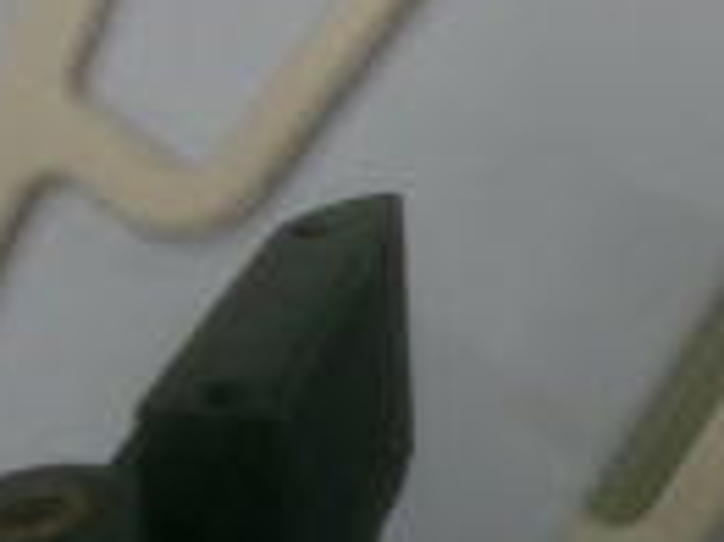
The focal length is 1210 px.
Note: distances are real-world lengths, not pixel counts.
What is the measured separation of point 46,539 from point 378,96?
0.077m

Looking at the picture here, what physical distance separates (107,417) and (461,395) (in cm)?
3.8

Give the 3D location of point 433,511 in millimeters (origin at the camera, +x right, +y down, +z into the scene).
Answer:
(8, 24, 124)

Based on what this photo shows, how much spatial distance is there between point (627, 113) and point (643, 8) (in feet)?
0.040

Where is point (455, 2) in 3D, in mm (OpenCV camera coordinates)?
(11, -30, 133)

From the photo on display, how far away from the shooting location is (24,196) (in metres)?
0.143

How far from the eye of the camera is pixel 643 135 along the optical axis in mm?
124

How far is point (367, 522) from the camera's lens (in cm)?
8.7

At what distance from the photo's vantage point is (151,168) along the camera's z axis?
5.49 inches

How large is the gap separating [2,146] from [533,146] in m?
0.060

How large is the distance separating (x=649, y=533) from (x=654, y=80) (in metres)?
0.047

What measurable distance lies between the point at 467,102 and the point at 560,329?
27mm

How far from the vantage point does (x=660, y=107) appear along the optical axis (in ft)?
0.408

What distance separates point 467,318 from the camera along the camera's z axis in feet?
0.416

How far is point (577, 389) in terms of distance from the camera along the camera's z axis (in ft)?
0.399

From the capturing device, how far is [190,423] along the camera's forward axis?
2.72 inches

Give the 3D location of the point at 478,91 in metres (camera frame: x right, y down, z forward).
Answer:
(0.013, -0.020, 0.131)

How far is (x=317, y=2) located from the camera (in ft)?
0.453
